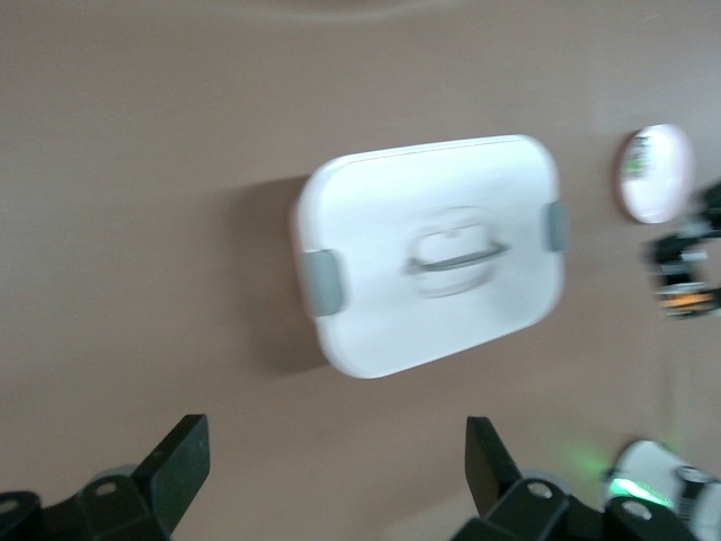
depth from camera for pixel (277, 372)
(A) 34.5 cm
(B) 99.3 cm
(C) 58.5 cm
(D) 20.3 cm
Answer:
C
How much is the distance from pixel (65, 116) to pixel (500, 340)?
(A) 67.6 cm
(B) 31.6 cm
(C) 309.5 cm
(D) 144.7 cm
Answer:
A
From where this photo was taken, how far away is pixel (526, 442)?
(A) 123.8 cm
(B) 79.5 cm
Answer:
B
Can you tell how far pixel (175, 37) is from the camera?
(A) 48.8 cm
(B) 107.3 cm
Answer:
A
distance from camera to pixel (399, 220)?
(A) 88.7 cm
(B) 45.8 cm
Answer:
B
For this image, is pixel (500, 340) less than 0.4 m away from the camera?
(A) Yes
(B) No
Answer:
B
